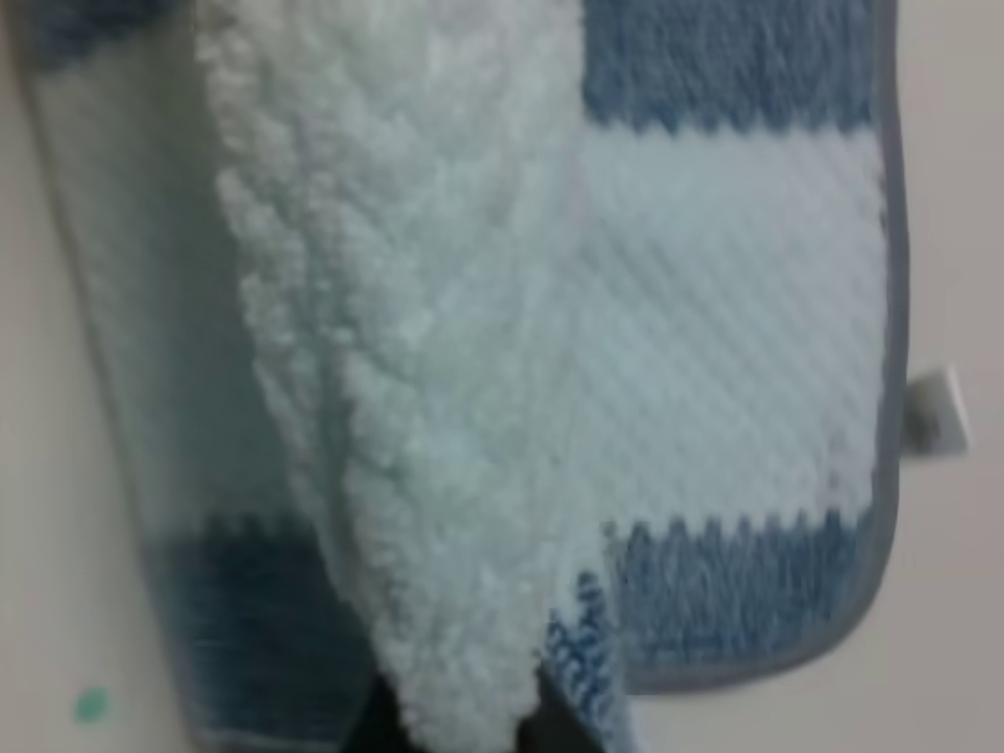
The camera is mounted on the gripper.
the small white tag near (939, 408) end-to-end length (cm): 1.9
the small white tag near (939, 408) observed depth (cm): 24.6
